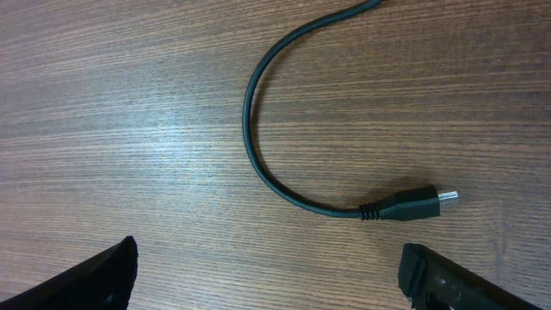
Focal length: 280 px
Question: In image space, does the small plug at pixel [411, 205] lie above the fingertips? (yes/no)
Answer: yes

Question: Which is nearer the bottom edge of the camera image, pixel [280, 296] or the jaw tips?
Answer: pixel [280, 296]

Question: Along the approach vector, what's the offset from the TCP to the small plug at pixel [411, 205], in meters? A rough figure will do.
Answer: 0.06

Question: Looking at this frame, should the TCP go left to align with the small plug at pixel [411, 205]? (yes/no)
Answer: no

